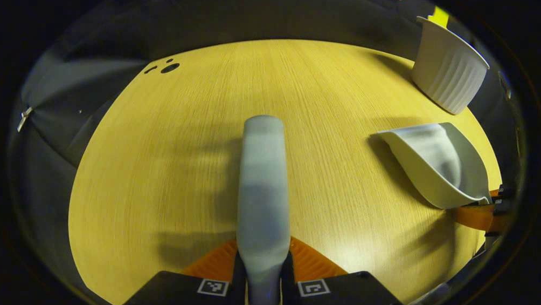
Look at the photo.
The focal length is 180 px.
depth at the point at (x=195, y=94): 29.4 centimetres
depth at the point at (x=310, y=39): 46.2 centimetres
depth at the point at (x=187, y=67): 37.1 centimetres
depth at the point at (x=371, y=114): 25.8 centimetres
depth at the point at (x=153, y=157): 21.3 centimetres
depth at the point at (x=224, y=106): 26.8 centimetres
